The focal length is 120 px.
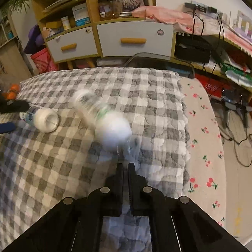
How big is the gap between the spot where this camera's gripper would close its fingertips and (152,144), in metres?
0.04

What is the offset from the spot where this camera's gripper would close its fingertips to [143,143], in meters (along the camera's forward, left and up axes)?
(0.011, -0.019, 0.027)

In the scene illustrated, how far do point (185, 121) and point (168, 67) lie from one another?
56.6 cm

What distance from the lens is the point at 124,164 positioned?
125 millimetres

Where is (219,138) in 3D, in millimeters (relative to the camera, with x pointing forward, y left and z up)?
(137, -139, -15)

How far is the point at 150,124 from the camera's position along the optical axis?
151 mm

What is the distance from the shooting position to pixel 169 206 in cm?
6.2

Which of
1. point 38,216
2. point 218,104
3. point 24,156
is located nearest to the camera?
point 38,216

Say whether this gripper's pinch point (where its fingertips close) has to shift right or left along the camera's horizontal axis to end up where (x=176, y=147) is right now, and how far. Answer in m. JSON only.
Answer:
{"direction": "right", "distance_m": 0.059}

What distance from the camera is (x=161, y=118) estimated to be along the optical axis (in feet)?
0.51

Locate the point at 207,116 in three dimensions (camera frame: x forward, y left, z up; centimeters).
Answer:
(16.0, -13.0, 1.9)

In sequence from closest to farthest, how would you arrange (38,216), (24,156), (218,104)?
(38,216), (24,156), (218,104)

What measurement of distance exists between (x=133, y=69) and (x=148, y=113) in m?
0.12

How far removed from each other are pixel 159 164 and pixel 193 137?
0.06 meters

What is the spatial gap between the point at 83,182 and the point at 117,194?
0.207 feet

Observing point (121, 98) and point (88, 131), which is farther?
point (121, 98)

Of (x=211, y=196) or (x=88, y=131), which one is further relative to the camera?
(x=88, y=131)

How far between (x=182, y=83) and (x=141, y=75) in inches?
3.24

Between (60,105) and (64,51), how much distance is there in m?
0.64

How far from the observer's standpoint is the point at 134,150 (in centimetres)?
13.3

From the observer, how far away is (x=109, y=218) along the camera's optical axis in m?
0.09

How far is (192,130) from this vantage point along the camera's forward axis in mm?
147

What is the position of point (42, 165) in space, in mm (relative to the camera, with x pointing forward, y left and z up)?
(131, 117, -52)

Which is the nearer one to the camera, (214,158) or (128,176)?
(128,176)

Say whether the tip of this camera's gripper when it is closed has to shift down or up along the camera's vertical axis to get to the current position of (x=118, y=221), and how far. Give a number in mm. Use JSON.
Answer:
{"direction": "down", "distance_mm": 45}

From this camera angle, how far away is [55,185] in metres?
0.11

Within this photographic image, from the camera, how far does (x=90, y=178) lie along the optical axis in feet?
0.39
